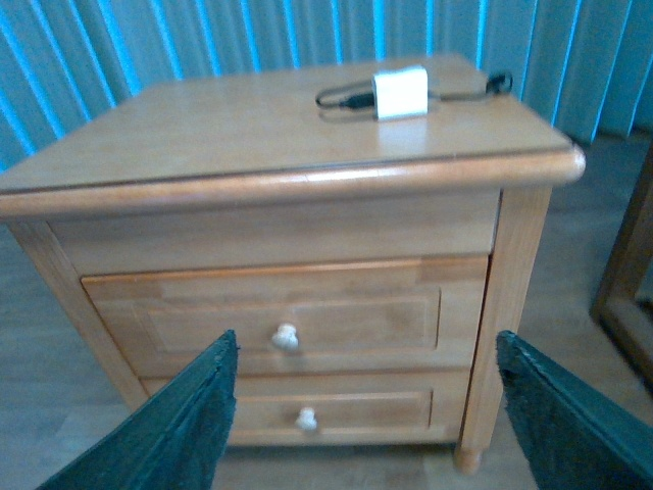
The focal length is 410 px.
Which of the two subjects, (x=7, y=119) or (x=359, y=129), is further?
(x=7, y=119)

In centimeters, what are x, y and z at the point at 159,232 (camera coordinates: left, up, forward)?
(14.2, 1.5, 34.4)

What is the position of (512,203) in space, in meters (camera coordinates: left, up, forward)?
(-0.144, 0.036, 0.313)

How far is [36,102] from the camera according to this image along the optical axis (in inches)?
51.21

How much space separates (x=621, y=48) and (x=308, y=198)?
152.0 centimetres

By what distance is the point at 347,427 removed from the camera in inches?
19.97

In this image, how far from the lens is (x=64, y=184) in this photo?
32.5 cm

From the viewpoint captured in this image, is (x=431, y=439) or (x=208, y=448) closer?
(x=208, y=448)

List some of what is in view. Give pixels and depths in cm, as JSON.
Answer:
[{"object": "top drawer", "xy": [357, 317], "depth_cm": 39.0}]

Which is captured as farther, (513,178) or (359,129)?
(359,129)

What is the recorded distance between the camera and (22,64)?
123.6 centimetres

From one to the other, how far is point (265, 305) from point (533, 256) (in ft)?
0.793

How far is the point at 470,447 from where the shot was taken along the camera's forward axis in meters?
0.524

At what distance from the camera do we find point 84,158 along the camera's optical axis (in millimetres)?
372

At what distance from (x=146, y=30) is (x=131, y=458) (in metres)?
1.425

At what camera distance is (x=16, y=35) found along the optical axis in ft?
3.909

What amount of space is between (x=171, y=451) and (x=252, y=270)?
30.2 cm

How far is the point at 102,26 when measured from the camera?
1.162m
